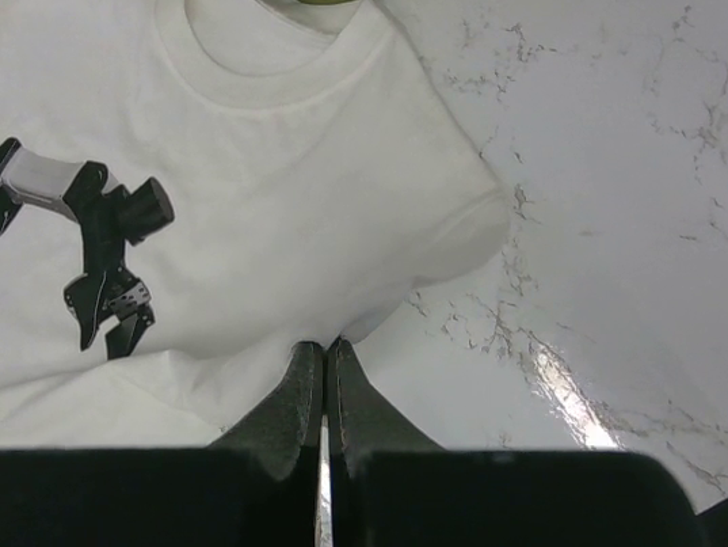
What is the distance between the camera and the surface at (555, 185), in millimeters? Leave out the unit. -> 288
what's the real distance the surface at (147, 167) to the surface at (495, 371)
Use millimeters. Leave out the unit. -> 259
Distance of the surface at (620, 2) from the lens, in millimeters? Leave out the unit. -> 294
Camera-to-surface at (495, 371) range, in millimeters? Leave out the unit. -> 281
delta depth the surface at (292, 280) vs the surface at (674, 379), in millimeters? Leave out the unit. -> 53
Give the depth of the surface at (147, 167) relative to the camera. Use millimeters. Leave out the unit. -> 352
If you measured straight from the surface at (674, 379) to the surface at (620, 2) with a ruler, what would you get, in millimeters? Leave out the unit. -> 201
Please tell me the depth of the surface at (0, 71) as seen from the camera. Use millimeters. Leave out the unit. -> 401
